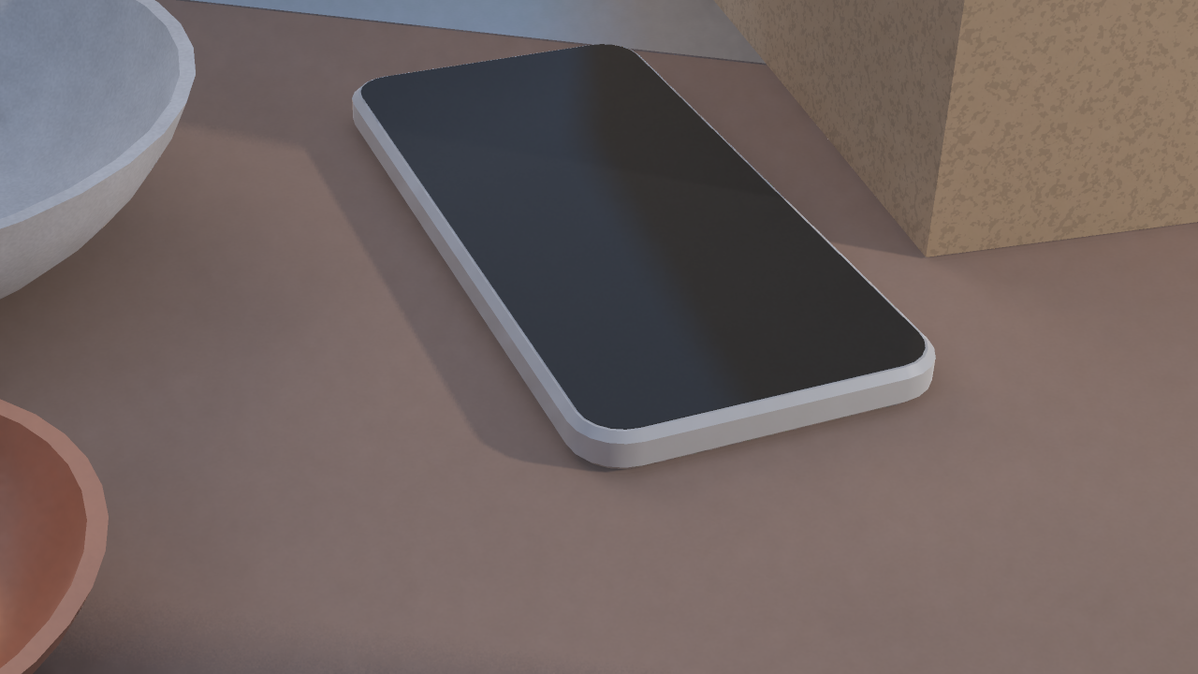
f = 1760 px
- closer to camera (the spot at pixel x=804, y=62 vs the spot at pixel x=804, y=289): the spot at pixel x=804, y=289
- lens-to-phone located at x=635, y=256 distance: 34 cm
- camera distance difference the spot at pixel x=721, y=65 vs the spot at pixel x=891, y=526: 14 cm
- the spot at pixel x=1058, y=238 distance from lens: 37 cm
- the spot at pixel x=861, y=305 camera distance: 33 cm
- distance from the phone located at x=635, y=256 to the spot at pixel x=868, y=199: 7 cm
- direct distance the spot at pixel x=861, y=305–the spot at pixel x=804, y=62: 10 cm
